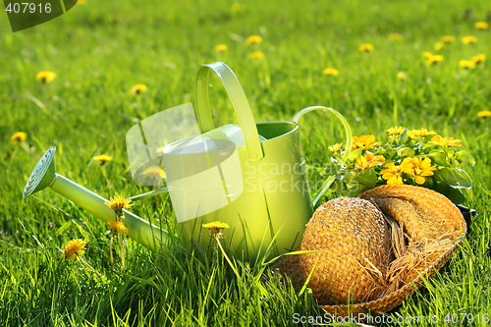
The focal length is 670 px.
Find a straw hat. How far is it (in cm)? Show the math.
Location: (375, 247)
Edges: (293, 283), (460, 212)
Size in the image = √((460 - 293)² + (283 - 212)²) = 181 px
Physical size ≈ 20.7 cm
Depth = focal length · physical size / size in the image = 670 · 20.7 / 181 = 76.6 cm
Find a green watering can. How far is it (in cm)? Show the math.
Location: (241, 180)
Edges: (23, 194), (350, 147)
Size in the image = √((350 - 23)² + (194 - 147)²) = 330 px
Physical size ≈ 39.9 cm
Depth = focal length · physical size / size in the image = 670 · 39.9 / 330 = 81.0 cm
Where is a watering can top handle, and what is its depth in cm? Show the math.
Location: (236, 103)
Edges: (201, 66), (261, 157)
Size in the image = √((261 - 201)² + (157 - 66)²) = 109 px
Physical size ≈ 12.4 cm
Depth = focal length · physical size / size in the image = 670 · 12.4 / 109 = 76.2 cm
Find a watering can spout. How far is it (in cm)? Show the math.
Location: (93, 203)
Edges: (34, 170), (170, 245)
Size in the image = √((170 - 34)² + (245 - 170)²) = 155 px
Physical size ≈ 18.9 cm
Depth = focal length · physical size / size in the image = 670 · 18.9 / 155 = 81.7 cm
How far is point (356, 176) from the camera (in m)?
0.875
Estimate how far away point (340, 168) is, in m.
0.885
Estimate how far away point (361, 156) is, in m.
0.859
